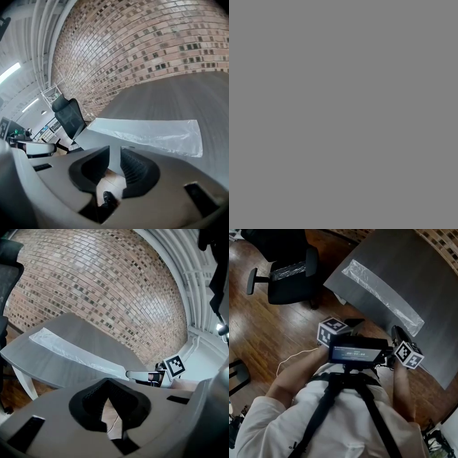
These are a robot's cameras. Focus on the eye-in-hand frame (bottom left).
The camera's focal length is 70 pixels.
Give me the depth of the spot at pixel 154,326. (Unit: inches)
45.7 inches, roughly.
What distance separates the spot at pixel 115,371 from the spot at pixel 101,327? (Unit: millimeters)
roughly 677 millimeters
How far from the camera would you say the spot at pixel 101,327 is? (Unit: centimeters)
Approximately 90.5 centimeters.
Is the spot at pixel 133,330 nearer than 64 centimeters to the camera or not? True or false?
false
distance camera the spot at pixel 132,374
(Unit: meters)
The depth is 0.224 meters.
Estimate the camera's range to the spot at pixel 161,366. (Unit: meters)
Approximately 0.202 meters.
